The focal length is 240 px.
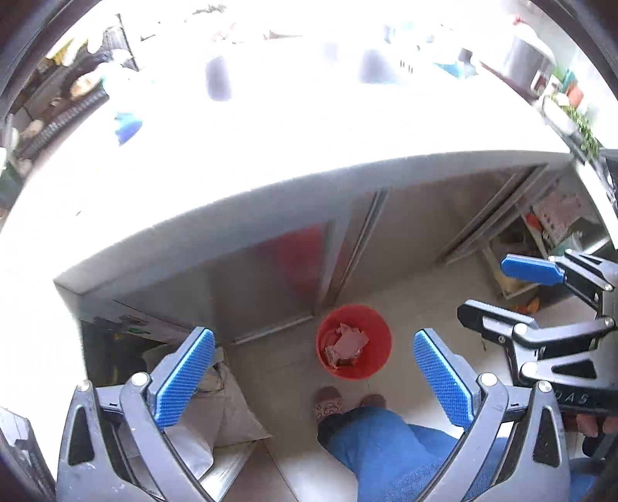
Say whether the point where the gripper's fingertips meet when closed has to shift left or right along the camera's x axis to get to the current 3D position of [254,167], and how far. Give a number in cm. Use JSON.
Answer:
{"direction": "left", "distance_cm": 3.9}

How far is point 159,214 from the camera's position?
5.27 inches

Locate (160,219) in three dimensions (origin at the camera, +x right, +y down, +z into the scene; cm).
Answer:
(-10.6, -2.7, 13.6)

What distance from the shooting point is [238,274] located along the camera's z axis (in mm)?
305

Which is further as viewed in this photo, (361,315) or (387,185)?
(361,315)

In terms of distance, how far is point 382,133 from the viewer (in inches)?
6.56

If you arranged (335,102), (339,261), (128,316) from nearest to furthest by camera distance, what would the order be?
1. (335,102)
2. (128,316)
3. (339,261)

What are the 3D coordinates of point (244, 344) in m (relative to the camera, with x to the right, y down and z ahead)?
(-0.242, 0.305, 0.767)

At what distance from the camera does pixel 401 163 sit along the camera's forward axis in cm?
17.5

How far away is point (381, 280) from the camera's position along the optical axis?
0.70 meters

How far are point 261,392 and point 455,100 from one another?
2.980ft

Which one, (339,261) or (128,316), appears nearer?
(128,316)

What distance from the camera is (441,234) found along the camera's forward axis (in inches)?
20.79

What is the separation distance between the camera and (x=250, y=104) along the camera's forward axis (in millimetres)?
183

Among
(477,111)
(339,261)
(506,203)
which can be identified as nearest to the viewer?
(477,111)

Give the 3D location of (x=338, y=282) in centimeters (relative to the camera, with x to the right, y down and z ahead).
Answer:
(5.9, 5.4, 52.8)

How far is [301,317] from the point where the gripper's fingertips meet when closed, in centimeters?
66.8

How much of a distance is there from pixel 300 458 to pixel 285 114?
0.93m

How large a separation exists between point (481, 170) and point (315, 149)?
22.9cm

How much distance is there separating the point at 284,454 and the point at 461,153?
3.071ft

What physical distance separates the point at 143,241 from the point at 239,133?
114 millimetres

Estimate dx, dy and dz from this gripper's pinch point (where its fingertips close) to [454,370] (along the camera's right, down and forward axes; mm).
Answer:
(53, 7, -62)

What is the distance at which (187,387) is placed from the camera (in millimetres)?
72

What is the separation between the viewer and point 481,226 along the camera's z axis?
601mm

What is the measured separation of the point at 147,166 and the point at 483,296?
3.853ft

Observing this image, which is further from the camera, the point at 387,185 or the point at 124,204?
the point at 387,185

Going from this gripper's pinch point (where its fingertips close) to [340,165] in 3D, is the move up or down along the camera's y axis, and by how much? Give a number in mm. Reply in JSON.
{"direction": "up", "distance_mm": 101}
